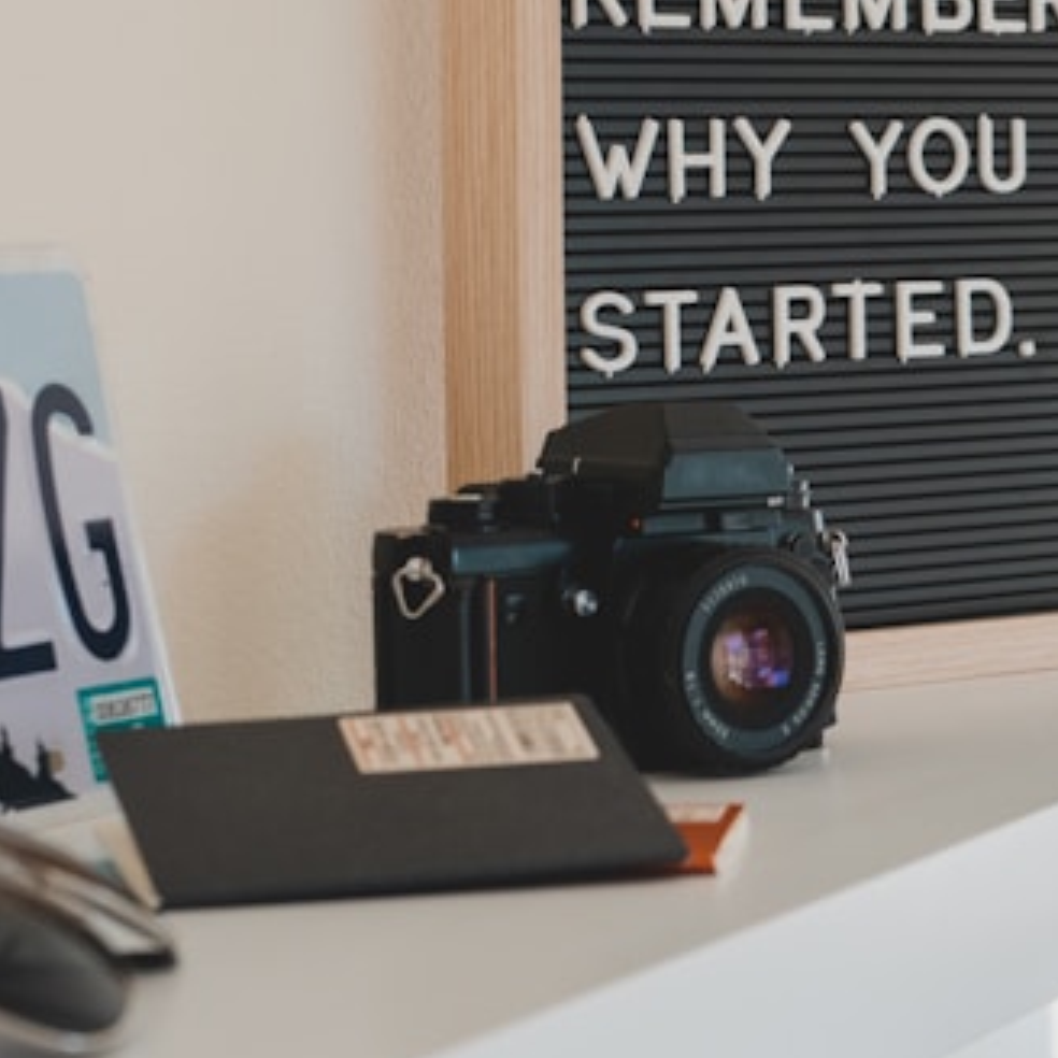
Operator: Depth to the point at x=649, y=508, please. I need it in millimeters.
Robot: about 1295mm
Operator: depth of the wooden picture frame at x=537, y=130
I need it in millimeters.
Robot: about 1380mm
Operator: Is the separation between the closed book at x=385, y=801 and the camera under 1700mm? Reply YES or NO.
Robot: YES
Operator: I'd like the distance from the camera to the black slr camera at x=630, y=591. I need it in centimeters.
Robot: about 129.1cm
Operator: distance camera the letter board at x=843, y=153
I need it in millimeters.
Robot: about 1464mm
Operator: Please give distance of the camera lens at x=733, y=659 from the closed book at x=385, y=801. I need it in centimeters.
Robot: about 18.1cm
